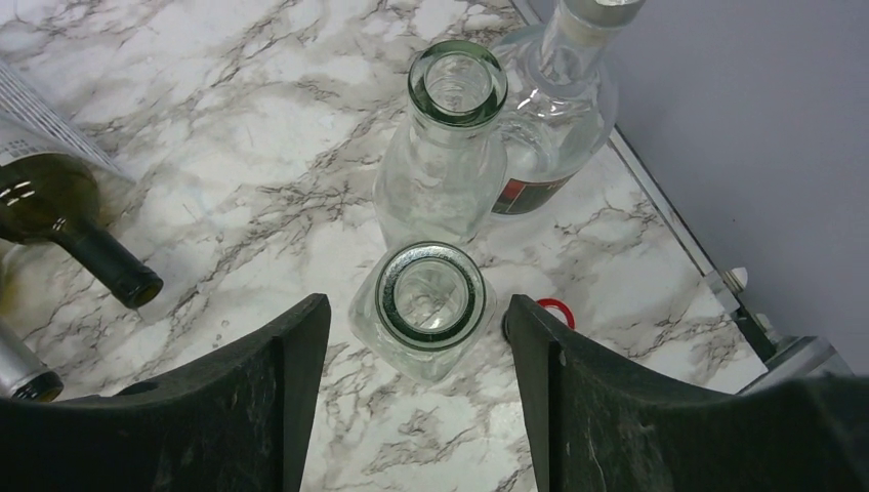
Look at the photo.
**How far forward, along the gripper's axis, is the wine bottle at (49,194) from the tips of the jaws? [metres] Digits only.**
0.148

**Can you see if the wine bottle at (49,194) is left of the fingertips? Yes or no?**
Yes

